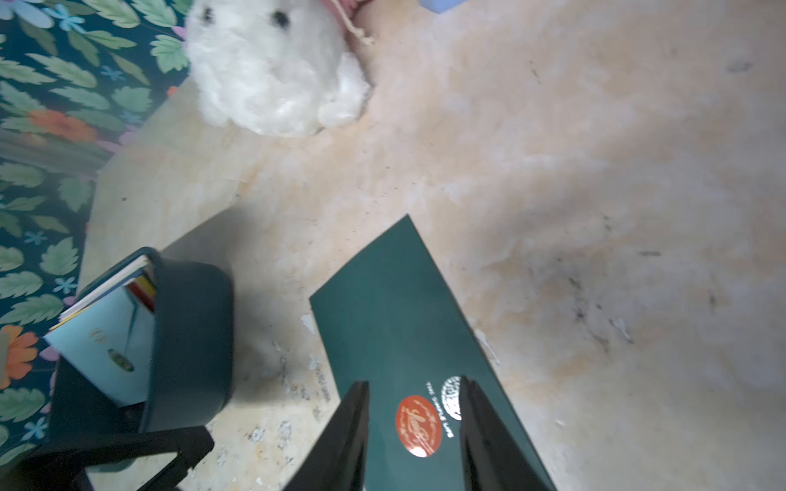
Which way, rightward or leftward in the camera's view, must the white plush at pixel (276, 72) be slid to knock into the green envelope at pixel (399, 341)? rightward
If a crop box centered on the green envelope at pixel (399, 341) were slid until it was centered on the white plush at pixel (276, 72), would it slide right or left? left
